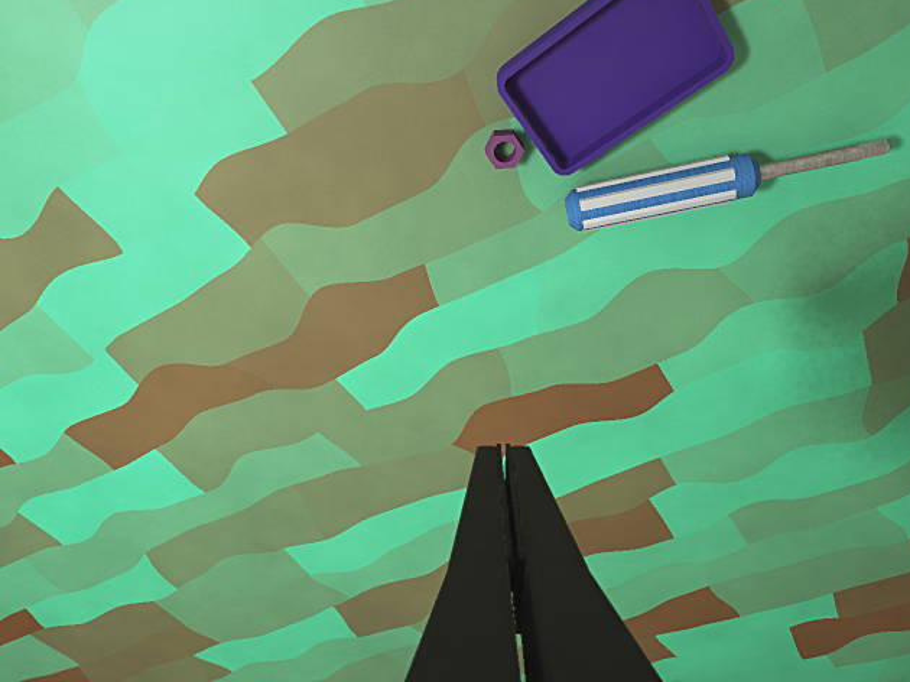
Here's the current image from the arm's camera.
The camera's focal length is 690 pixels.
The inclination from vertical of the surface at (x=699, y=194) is 82 deg.
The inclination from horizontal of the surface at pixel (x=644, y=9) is 0 deg.
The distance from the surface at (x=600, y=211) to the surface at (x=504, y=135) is 5cm.
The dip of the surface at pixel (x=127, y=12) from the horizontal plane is 0 deg.
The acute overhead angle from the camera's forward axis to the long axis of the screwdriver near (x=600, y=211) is 74 deg.
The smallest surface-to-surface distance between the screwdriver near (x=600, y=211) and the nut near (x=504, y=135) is 2cm.
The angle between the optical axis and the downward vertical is 36 deg.
